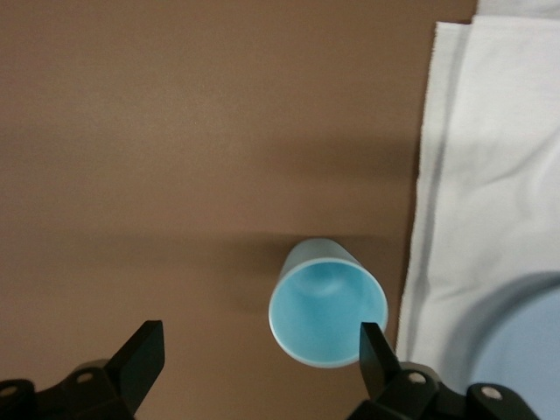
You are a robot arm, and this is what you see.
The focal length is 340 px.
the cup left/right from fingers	right: 4.8 centimeters
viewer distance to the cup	29.5 centimeters
